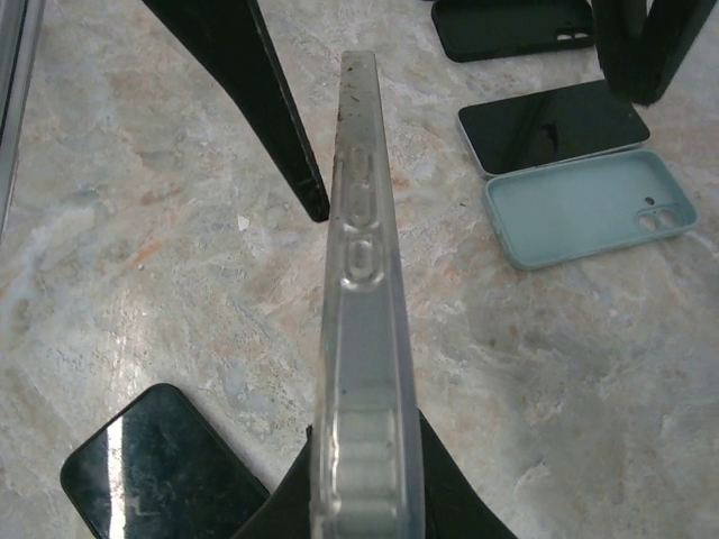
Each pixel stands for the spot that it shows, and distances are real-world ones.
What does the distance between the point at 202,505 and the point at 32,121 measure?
31.3 cm

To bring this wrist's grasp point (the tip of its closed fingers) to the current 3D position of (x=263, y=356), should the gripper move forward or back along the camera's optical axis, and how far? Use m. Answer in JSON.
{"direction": "forward", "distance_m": 0.179}

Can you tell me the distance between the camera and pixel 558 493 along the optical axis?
251 millimetres

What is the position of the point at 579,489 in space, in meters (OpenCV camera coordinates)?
(0.125, 0.127, 0.252)

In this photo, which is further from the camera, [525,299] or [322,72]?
[322,72]

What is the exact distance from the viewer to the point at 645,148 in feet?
1.128

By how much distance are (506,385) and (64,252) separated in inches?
11.97

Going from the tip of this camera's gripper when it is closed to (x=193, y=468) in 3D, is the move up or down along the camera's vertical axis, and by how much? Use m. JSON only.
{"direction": "down", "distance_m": 0.075}

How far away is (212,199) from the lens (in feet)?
1.039

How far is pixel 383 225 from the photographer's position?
0.070m

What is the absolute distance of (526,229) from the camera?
1.037 ft

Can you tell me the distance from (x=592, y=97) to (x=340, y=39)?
221mm

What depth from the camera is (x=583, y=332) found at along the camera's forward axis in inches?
11.41

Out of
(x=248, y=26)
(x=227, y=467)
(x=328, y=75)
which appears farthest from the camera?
(x=328, y=75)

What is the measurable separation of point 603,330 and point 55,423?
34.5cm

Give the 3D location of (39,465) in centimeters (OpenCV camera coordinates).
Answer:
(-18.1, 10.9, 24.3)

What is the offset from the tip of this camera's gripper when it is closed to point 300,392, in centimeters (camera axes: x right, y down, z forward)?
(-4.0, 3.9, 17.1)

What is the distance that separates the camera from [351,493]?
0.143ft

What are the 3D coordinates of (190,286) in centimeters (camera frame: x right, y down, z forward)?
(-11.4, 1.1, 28.9)

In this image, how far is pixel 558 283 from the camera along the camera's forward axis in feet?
0.995

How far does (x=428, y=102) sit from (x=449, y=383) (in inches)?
8.96

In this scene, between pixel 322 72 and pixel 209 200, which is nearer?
pixel 209 200

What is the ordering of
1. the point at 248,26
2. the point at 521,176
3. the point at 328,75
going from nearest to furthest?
the point at 248,26
the point at 521,176
the point at 328,75

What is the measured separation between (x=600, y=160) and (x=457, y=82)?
132mm

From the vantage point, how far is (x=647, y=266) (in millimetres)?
312

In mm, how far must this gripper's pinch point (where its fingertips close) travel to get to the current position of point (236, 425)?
188
